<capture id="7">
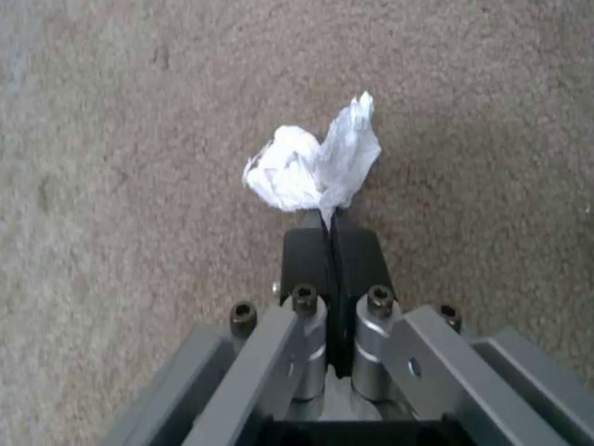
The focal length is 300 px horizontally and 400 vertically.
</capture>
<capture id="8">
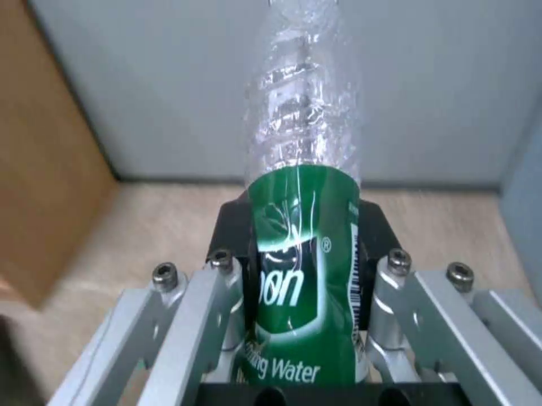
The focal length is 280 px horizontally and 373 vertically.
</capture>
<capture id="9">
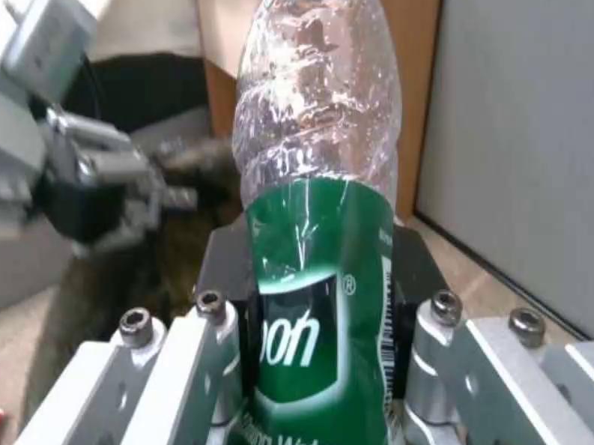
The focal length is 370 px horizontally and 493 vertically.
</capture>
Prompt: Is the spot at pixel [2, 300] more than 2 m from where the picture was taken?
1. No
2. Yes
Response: 1. No

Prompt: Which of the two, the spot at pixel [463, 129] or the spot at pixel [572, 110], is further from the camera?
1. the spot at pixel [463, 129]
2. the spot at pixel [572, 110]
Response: 1. the spot at pixel [463, 129]

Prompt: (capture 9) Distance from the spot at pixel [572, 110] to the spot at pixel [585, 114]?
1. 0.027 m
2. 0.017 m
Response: 2. 0.017 m

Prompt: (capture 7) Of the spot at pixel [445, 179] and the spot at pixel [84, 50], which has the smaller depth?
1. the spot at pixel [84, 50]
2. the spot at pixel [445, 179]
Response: 2. the spot at pixel [445, 179]

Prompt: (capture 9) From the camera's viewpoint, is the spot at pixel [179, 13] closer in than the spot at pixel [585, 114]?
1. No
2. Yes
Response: 1. No

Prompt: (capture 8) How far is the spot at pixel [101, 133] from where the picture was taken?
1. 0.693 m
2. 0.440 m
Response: 1. 0.693 m

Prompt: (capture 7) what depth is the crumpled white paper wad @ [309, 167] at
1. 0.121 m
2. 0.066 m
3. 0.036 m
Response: 1. 0.121 m

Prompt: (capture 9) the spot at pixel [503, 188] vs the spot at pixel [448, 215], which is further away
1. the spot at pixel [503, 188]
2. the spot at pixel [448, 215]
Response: 2. the spot at pixel [448, 215]

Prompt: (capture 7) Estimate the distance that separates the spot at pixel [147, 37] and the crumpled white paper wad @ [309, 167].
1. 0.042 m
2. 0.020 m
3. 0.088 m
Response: 3. 0.088 m

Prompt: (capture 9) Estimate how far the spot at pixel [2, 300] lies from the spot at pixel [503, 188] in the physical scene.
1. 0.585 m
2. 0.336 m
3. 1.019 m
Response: 3. 1.019 m

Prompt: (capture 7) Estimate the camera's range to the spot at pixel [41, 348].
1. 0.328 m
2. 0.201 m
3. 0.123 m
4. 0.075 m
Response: 3. 0.123 m

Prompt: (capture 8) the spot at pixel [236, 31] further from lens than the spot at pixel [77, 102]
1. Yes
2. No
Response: 2. No

